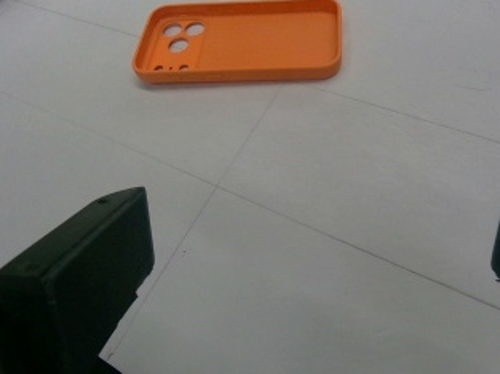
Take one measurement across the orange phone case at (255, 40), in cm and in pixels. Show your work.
True span: about 15.7 cm
Edges: (139, 43), (340, 38)
Apparent span = sqrt((340 - 139)^2 + (43 - 38)^2) = 201 px
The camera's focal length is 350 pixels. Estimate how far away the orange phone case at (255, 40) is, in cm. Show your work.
Depth = focal length * true span / apparent span = 350 * 15.7 / 201 = 27.3 cm
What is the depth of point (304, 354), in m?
0.167
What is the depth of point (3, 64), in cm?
29.9
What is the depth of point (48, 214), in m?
0.223
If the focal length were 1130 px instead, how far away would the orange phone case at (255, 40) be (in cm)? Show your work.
Depth = focal length * true span / apparent span = 1130 * 15.7 / 201 = 88.3 cm
